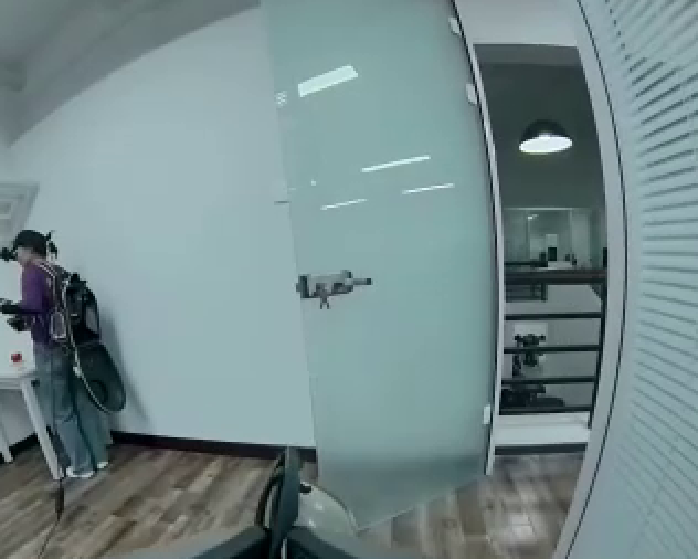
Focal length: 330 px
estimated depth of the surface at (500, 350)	1.50 m.
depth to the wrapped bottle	Not in this picture.
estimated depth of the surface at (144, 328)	1.80 m.
